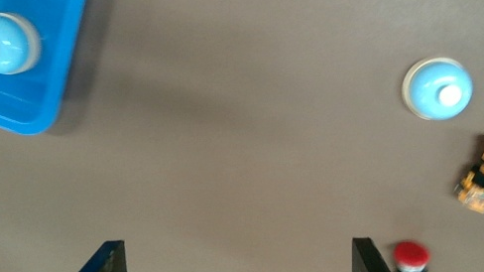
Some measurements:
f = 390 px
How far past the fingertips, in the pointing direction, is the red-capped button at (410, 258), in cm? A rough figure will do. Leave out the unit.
25
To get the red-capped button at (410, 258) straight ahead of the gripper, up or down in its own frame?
down
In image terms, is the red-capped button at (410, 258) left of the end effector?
No.
